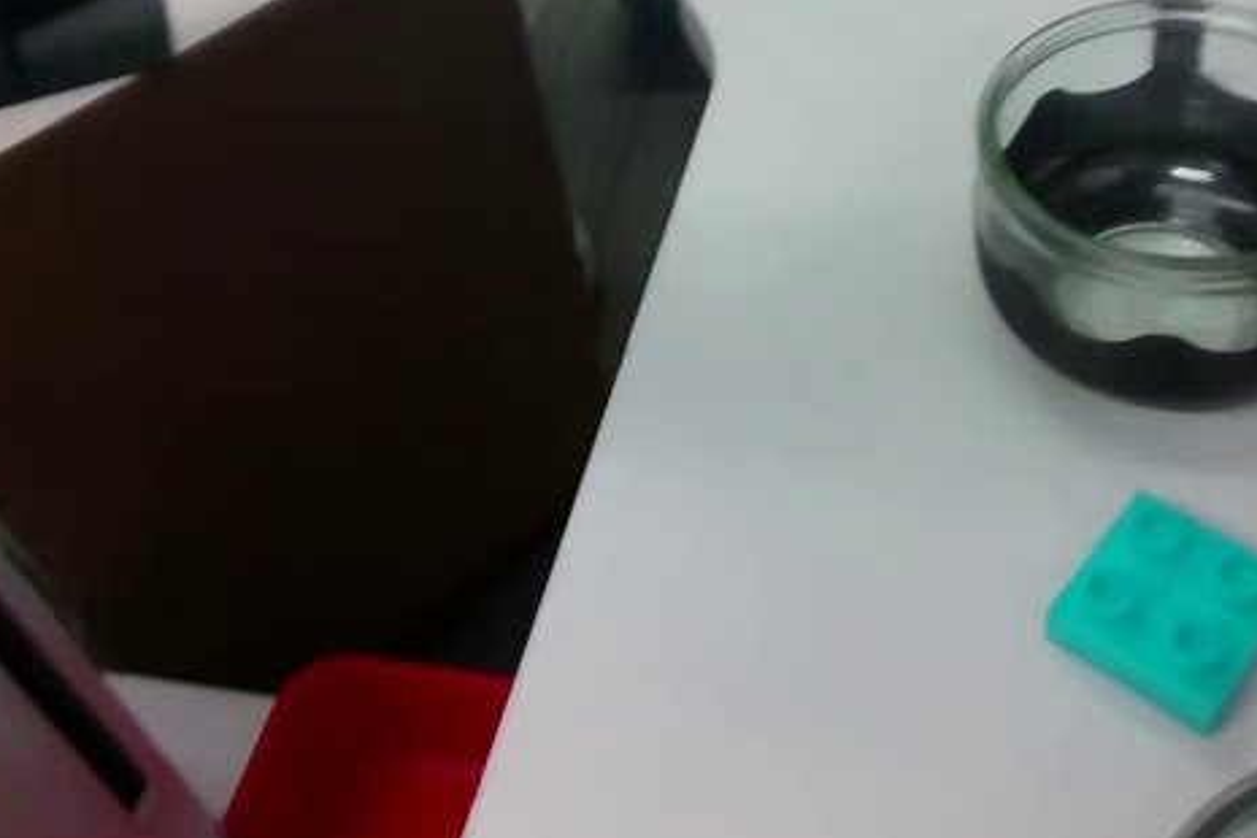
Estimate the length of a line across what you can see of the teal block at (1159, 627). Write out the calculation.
Actual span ≈ 3.2 cm
Opposite edges: (1124, 684), (1220, 530)
Apparent span = √((1220 − 1124)² + (684 − 530)²) = 181 px
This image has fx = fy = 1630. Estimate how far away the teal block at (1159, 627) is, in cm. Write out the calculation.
Distance = focal length × actual span / apparent span = 1630 × 3.2 / 181 = 28.8 cm
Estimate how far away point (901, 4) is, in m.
0.403
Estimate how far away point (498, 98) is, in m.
0.934
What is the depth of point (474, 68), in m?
0.907
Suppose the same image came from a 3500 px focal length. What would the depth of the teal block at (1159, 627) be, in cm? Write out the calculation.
Distance = focal length × actual span / apparent span = 3500 × 3.2 / 181 = 61.9 cm
